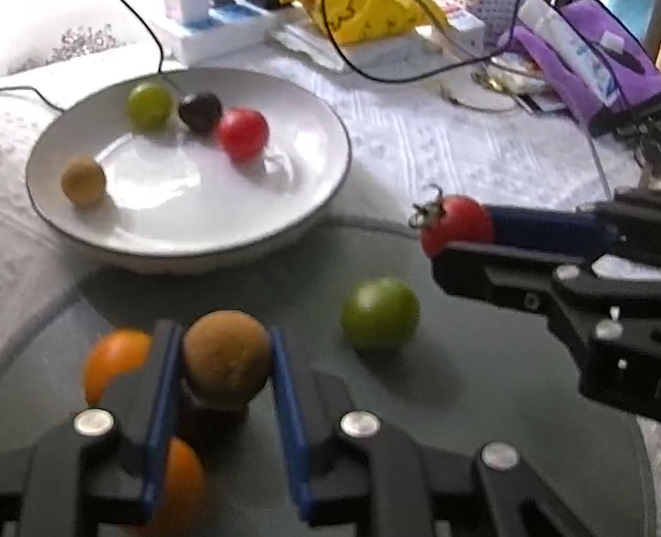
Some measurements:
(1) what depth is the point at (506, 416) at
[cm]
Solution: about 18.7 centimetres
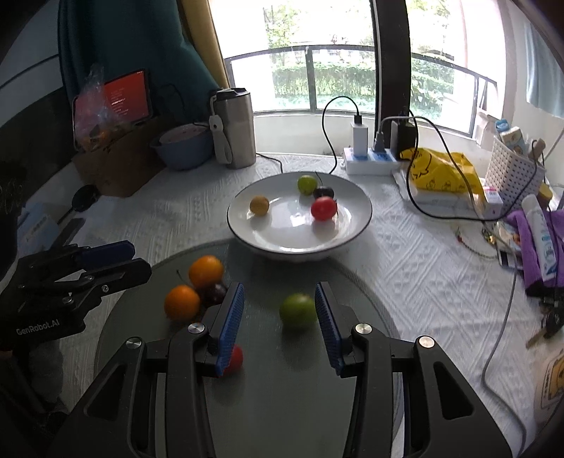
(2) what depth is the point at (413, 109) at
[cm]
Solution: about 137.4 centimetres
